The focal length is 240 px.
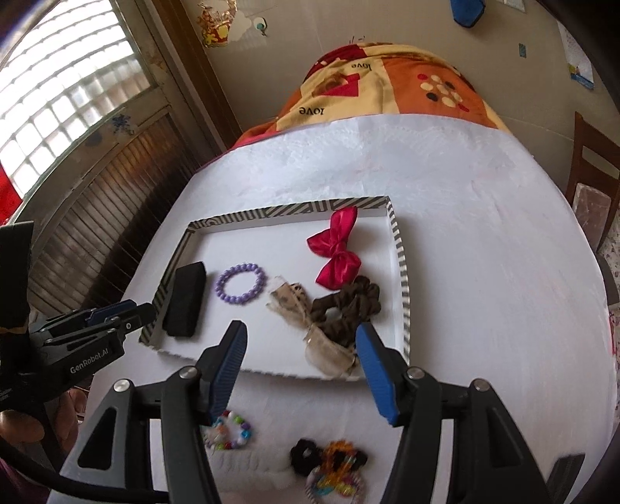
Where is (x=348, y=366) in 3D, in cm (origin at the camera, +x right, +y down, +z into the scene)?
(4.3, 8.7, 18.9)

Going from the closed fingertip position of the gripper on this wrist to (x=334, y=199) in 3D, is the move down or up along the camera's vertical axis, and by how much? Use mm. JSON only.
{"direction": "up", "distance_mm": 125}

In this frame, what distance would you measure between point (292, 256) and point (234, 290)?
0.091m

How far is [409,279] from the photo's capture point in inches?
10.00

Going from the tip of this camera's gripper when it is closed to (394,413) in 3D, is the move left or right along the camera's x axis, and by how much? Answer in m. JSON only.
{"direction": "right", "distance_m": 0.031}

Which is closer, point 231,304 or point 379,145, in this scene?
point 231,304

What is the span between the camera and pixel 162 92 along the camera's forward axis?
0.469 meters

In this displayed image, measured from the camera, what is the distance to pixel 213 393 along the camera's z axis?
0.070 meters

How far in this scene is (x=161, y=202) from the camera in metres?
0.575

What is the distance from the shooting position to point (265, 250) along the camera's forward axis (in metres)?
0.339

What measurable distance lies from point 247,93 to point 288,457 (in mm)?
930

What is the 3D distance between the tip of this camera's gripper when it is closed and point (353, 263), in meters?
0.126

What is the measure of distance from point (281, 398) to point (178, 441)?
0.193 m

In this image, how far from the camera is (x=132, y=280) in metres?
0.395

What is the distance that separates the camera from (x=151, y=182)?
0.530m

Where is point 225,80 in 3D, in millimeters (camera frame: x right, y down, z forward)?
(-258, -645, 616)

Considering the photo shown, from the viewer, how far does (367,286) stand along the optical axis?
0.799 ft

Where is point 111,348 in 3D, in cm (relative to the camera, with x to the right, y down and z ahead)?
(-11.9, 5.3, 10.8)

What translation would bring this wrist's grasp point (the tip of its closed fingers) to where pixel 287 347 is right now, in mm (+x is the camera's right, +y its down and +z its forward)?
(-14, 53, 118)

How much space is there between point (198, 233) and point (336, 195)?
25.2cm

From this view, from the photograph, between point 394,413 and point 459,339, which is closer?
point 394,413

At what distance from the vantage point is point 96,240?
394mm

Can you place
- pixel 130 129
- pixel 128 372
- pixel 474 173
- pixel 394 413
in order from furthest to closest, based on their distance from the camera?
1. pixel 130 129
2. pixel 474 173
3. pixel 128 372
4. pixel 394 413

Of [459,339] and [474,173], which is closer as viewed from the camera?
[459,339]

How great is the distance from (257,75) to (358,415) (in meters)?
0.891

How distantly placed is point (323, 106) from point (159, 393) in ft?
1.776

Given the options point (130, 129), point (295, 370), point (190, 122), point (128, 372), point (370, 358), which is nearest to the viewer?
point (370, 358)
